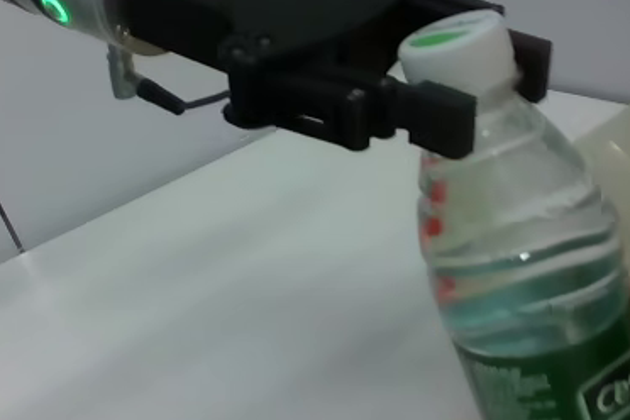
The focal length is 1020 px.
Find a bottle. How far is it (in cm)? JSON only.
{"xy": [519, 229], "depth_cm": 31.0}
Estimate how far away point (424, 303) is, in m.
0.563
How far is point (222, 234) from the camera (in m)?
0.755
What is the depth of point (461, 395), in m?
0.474
